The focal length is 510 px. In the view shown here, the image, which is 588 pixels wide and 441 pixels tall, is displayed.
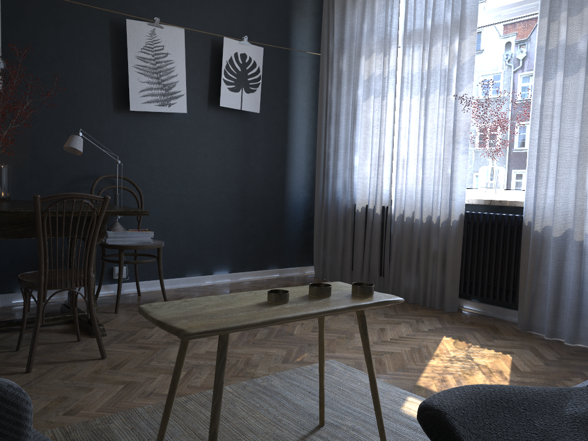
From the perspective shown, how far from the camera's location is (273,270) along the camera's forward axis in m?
4.85

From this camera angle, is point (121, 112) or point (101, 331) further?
point (121, 112)

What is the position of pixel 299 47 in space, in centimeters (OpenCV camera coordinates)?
(5, -172, 485)

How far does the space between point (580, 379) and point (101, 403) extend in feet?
7.20

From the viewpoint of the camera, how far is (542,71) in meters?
3.17

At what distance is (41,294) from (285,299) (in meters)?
1.43

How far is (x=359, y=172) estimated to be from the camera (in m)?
4.41

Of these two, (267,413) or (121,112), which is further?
(121,112)

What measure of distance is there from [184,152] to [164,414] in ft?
9.98

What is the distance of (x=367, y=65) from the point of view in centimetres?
431

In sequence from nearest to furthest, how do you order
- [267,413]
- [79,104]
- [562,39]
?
[267,413], [562,39], [79,104]

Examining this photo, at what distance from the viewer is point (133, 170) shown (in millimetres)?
3956

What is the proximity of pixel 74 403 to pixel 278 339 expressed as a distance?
1205mm

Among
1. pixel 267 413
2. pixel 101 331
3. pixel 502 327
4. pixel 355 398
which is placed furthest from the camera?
pixel 502 327

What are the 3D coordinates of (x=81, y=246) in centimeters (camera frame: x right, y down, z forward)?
(-157, 13, 376)

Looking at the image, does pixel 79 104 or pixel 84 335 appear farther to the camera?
pixel 79 104

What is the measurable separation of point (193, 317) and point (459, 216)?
2808 millimetres

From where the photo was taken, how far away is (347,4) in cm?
454

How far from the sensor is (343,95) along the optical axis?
15.1 ft

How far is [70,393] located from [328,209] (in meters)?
3.04

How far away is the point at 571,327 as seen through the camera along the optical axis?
3020 mm

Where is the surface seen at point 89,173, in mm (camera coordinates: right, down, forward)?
(-1504, -405, 3752)

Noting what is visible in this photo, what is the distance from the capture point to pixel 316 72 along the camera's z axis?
5.00 meters
